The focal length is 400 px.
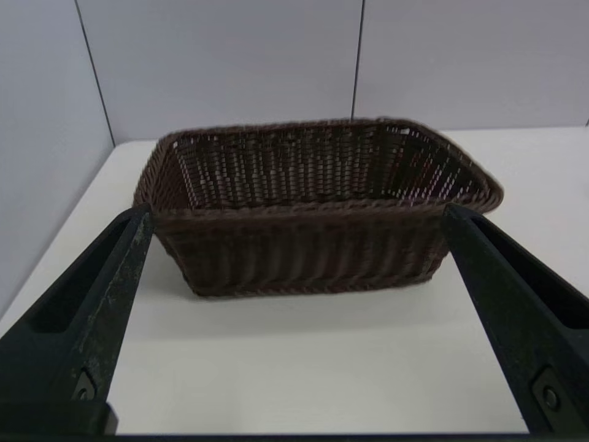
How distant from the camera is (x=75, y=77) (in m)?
0.517

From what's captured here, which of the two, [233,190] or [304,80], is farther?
[304,80]

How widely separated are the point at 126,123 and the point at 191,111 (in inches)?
4.43

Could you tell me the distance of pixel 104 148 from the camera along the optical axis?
60.7cm

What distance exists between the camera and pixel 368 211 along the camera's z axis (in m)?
0.298

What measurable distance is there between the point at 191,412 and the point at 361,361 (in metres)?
0.134

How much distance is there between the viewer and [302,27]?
1.870 feet

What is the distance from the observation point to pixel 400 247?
0.336 m

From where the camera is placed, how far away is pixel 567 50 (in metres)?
0.618

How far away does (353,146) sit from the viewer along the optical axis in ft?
1.513

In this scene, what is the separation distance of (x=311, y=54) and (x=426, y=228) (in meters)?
0.381

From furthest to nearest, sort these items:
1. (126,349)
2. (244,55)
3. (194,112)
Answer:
(194,112) → (244,55) → (126,349)

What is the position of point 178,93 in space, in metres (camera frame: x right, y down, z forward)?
(-0.184, -0.202, 0.612)

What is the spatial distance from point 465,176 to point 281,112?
0.359 m

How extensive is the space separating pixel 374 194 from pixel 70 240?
0.356m

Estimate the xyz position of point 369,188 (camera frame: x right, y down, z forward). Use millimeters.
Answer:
(87, -38, 479)

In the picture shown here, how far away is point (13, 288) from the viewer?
0.362 metres

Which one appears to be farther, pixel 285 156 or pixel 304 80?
pixel 304 80

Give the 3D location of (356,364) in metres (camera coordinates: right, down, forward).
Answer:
(0.047, 0.112, 0.313)

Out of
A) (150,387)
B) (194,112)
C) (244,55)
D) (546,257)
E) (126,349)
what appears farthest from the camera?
(194,112)

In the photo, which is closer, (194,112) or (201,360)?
(201,360)

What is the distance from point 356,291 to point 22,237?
33.9cm

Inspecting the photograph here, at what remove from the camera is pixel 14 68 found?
380mm
